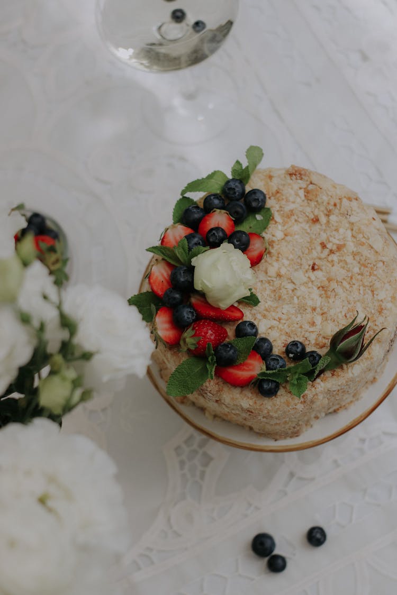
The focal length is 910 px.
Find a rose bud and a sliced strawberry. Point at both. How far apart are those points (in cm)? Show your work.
Rose bud: pixel (349, 343), depth ≈ 61.5 cm
Sliced strawberry: pixel (214, 310), depth ≈ 63.1 cm
Offset across the image ≈ 9.3 cm
Depth offset = 63.1 − 61.5 = 1.6 cm
Total distance = √(offset across the image² + depth offset²) = √(9.3² + 1.6²) = 9.4 cm
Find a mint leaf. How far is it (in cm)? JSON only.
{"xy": [207, 183], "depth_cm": 66.9}
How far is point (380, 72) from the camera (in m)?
0.816
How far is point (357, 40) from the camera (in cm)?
82.5
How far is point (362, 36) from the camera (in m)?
0.826
